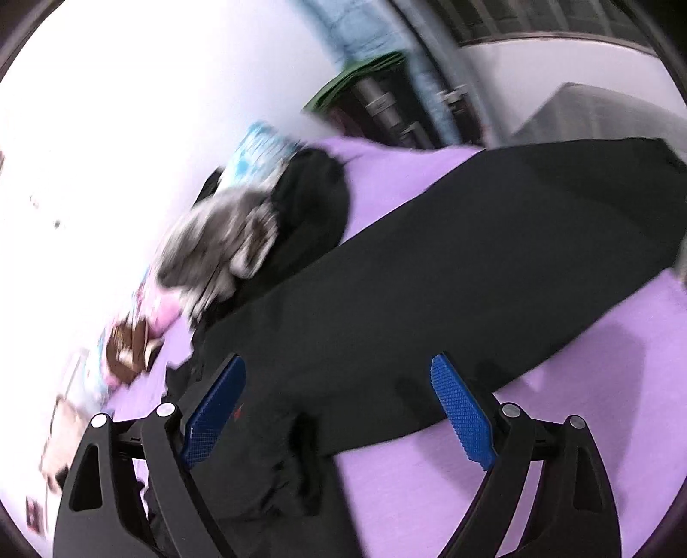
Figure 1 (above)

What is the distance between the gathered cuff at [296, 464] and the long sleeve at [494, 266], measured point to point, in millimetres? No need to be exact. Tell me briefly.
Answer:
Close to 241 millimetres.
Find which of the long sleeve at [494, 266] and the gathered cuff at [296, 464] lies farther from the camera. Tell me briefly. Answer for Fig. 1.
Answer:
The gathered cuff, I'd say.
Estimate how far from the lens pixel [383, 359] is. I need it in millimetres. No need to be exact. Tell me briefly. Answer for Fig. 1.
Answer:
Looks like 212 millimetres.
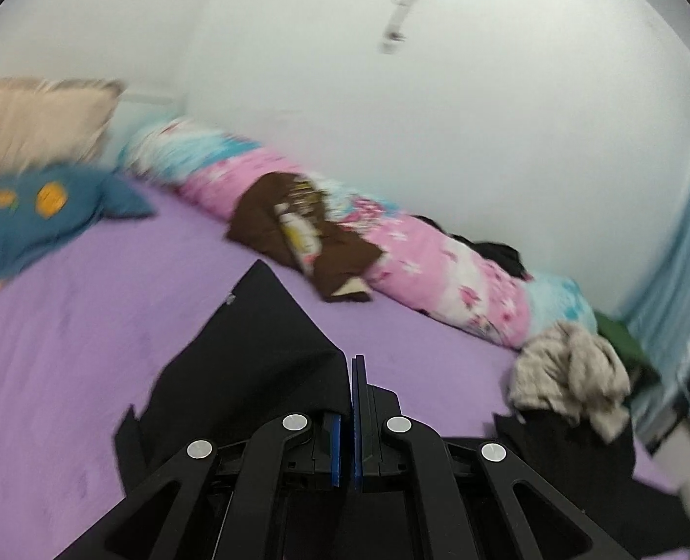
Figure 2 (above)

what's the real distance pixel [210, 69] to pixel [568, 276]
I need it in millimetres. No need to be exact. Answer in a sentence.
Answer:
It comes to 1786 millimetres.
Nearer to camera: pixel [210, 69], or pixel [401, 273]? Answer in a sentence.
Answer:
Pretty sure it's pixel [401, 273].
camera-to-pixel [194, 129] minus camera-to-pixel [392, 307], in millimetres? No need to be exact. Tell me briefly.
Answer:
Estimated 184 millimetres.
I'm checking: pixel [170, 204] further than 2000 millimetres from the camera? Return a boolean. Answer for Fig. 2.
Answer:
false
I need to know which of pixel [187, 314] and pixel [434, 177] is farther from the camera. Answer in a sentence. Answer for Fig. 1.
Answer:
Pixel [187, 314] is the more distant one.
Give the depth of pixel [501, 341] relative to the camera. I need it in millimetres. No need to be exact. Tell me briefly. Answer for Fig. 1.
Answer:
About 151 millimetres.
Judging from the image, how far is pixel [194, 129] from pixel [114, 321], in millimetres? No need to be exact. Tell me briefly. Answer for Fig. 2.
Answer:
Roughly 909 millimetres in a straight line.
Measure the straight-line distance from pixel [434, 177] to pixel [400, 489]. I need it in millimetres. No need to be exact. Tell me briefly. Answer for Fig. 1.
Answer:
Just about 324 millimetres.
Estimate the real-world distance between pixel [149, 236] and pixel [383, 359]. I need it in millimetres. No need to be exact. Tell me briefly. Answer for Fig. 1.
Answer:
About 1355 millimetres apart.
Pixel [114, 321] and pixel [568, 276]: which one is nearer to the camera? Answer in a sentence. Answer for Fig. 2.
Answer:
Pixel [114, 321] is nearer.
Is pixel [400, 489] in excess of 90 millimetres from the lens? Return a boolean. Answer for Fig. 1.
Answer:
true
